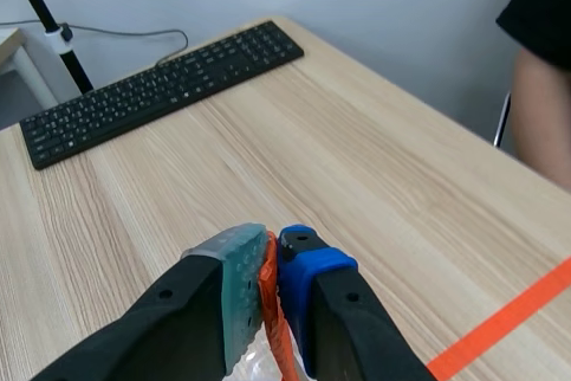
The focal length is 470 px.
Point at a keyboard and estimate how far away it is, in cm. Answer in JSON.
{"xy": [76, 126], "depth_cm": 65.3}
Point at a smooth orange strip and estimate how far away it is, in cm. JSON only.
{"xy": [564, 276], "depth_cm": 41.7}
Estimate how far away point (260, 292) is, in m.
0.123
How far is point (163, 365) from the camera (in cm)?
8.0
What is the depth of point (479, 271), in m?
0.434
